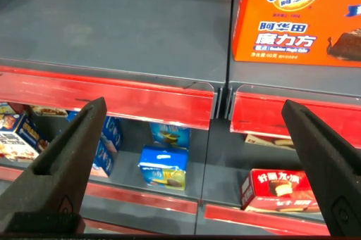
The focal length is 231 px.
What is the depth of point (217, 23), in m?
0.270
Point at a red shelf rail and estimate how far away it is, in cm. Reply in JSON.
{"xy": [82, 85], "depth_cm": 23.1}
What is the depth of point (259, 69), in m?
0.227
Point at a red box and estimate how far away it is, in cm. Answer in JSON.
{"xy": [279, 187], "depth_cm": 48.1}
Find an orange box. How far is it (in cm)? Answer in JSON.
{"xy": [318, 22], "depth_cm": 19.1}
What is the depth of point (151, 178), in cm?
54.7
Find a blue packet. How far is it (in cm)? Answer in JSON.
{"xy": [163, 165], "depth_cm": 48.8}
